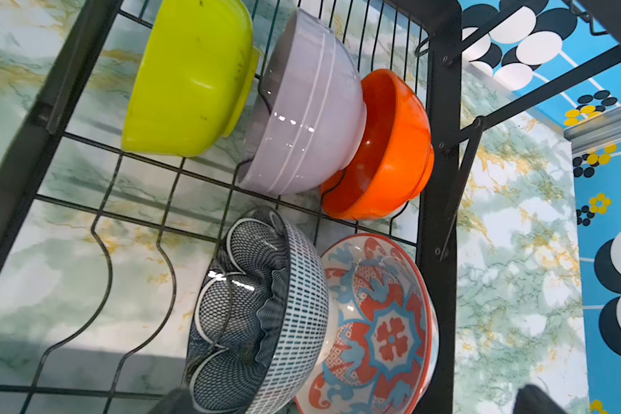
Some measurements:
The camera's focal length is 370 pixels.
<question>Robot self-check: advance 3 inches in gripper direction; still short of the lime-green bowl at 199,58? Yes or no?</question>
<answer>yes</answer>
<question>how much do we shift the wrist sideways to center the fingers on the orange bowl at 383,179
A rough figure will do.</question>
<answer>In the left-right direction, the orange bowl at 383,179 is displaced from the claw by 1 inch to the right.</answer>
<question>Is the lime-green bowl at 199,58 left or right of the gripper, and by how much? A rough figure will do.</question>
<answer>Measured sideways from the fingers, the position of the lime-green bowl at 199,58 is 3 inches to the left.</answer>
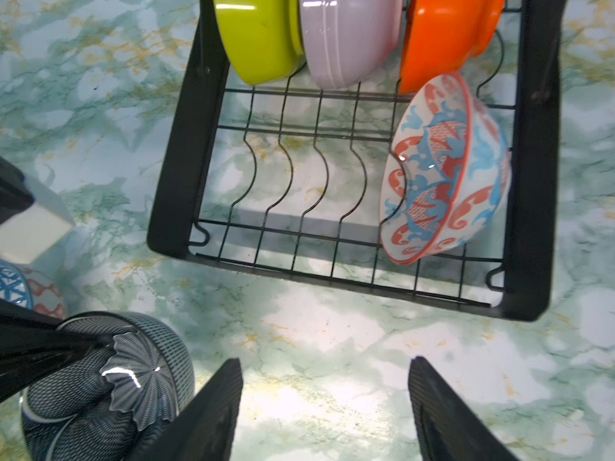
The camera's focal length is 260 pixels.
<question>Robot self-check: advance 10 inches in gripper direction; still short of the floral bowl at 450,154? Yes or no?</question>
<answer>no</answer>
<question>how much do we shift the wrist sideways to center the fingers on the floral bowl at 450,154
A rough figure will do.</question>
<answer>In the left-right direction, the floral bowl at 450,154 is displaced from the claw by 4 inches to the right.</answer>
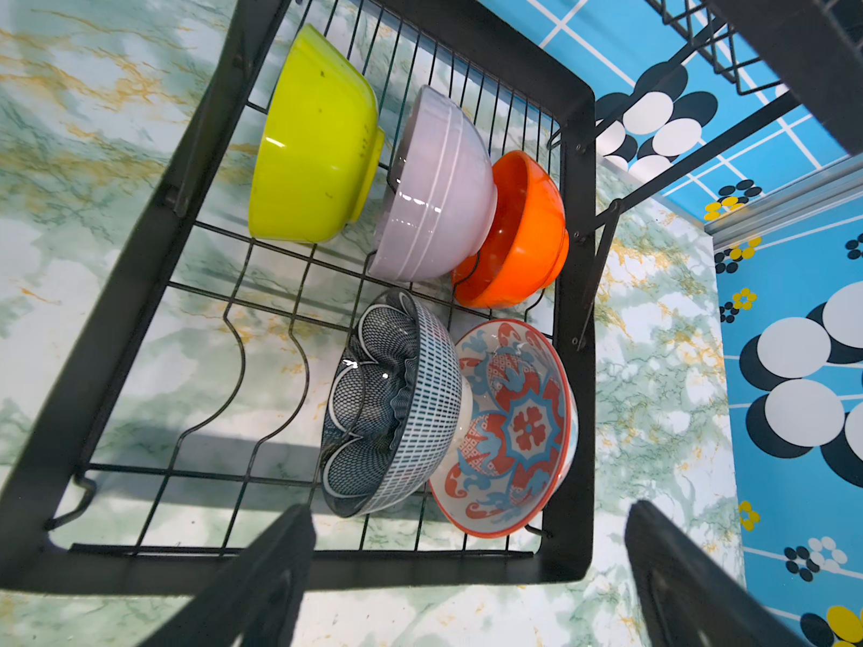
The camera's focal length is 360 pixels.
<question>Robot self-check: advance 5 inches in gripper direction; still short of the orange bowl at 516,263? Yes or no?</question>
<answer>yes</answer>
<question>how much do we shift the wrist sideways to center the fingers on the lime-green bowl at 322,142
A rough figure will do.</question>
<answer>In the left-right direction, the lime-green bowl at 322,142 is displaced from the claw by 3 inches to the left.</answer>
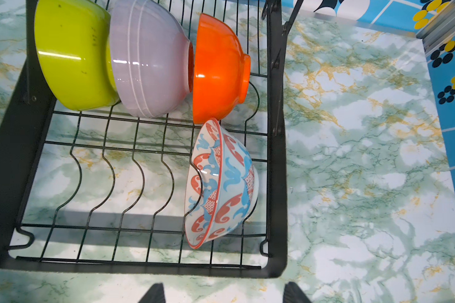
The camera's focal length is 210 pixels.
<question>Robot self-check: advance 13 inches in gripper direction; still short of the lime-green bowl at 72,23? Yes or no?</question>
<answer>no</answer>
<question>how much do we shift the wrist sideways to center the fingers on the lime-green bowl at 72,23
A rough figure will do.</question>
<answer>In the left-right direction, the lime-green bowl at 72,23 is displaced from the claw by 5 inches to the left.</answer>
